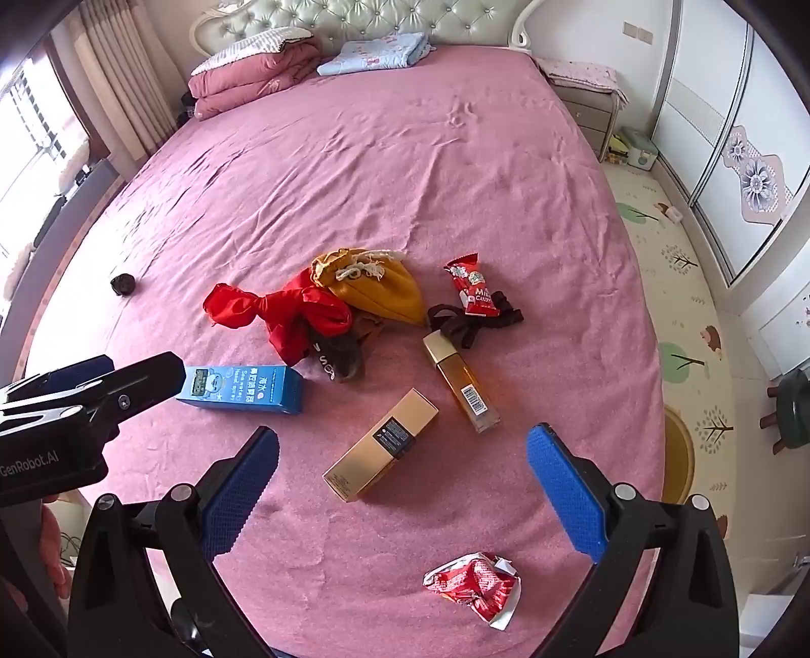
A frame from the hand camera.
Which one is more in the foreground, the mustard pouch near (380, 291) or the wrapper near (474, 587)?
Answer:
Should be the wrapper.
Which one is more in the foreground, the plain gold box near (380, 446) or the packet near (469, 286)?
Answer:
Should be the plain gold box.
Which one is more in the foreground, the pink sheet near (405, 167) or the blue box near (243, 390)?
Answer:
Should be the blue box.
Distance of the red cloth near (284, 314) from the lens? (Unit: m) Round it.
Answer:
Close to 0.31 metres.
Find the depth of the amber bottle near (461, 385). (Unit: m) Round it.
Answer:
It's 0.31 metres away.
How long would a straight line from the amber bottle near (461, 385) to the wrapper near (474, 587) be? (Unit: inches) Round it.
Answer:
Roughly 8 inches.
